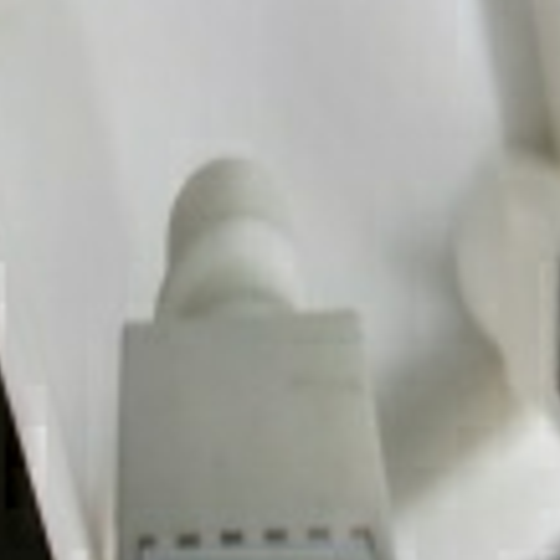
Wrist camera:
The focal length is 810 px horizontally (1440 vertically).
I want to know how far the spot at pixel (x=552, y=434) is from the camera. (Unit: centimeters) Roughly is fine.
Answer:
The depth is 24 cm.
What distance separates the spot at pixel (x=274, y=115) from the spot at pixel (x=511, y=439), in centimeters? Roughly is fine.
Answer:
Straight line: 8 cm.
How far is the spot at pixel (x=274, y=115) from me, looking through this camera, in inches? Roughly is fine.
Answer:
It's roughly 9 in from the lens.
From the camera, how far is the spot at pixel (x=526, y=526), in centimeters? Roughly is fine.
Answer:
About 24 cm.
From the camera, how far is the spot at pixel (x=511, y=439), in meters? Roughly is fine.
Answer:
That's 0.23 m.
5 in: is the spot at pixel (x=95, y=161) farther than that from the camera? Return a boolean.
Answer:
true
